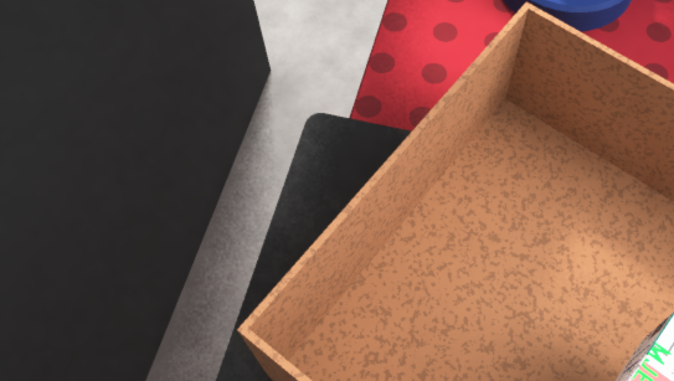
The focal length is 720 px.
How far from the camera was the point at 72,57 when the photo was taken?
75.2 cm

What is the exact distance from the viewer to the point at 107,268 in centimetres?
93.8

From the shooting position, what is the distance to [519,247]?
0.544 metres

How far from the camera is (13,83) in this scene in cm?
67.3

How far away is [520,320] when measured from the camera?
0.519 metres

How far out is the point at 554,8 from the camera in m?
0.609

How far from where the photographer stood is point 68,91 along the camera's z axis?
2.495 feet
